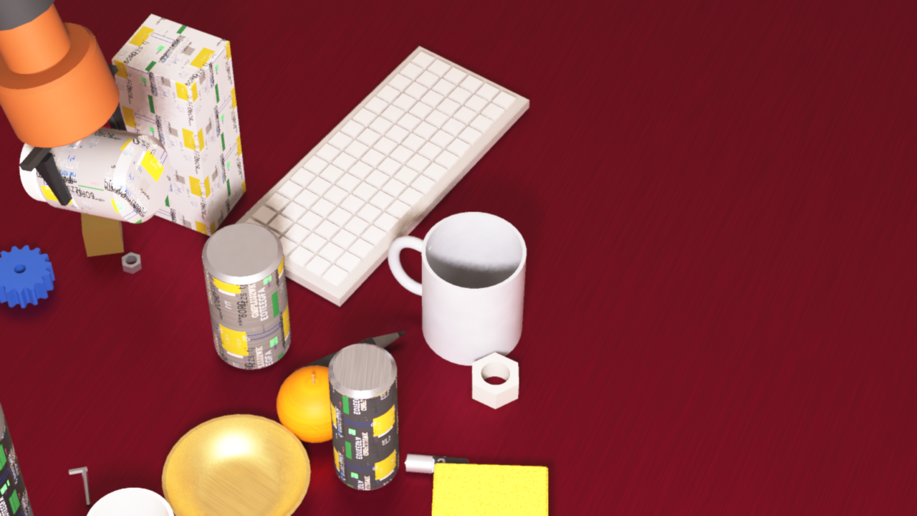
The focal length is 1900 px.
the box at pixel (185, 117) camera distance (feet):
5.3
camera depth of the gear at pixel (24, 276) (feet):
5.4
sensor-to-keyboard at pixel (382, 170) distance (feet):
5.7
the gear at pixel (24, 276) ↔ the keyboard at pixel (382, 170) distance (feet):
1.1
point (435, 72) compared to point (215, 426), nearer:
point (215, 426)
the nut at pixel (498, 370) z-depth (feet):
5.3
the box at pixel (185, 117) → the nut at pixel (498, 370) length (feet):
1.1
range to point (299, 465) (feet):
5.0
